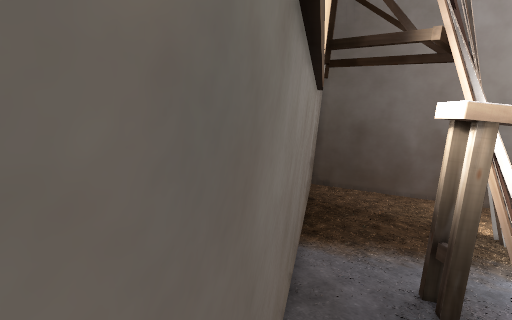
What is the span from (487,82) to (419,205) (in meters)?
1.202

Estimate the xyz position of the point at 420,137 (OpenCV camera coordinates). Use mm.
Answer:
(1481, -203, 2875)

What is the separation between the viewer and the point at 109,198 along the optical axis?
0.246 ft

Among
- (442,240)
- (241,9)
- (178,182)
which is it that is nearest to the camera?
(178,182)

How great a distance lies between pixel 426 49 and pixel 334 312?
8.473ft

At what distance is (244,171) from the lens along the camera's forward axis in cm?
21.0

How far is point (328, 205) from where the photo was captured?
2378 millimetres

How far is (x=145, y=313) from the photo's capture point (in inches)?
3.92

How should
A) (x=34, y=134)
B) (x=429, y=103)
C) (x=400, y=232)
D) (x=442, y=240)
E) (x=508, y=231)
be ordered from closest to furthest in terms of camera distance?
(x=34, y=134)
(x=442, y=240)
(x=508, y=231)
(x=400, y=232)
(x=429, y=103)

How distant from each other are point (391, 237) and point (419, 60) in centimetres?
127.7

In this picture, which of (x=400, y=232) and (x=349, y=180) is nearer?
(x=400, y=232)

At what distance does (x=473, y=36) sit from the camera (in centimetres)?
200.7

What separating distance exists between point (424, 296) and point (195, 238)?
1303 millimetres

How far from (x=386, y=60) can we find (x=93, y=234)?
2668mm

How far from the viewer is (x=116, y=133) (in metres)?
0.074

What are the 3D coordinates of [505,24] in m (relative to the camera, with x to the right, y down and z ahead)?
(2.063, -1.121, 2.641)

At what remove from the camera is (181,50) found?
10.1 cm

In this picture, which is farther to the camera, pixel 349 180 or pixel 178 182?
pixel 349 180

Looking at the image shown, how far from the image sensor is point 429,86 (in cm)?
281.2

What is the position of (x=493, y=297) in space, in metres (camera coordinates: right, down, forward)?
(0.927, 0.537, 1.246)

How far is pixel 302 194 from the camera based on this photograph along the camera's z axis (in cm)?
127.6

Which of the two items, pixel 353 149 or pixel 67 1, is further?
pixel 353 149

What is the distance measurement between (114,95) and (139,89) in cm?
1.0
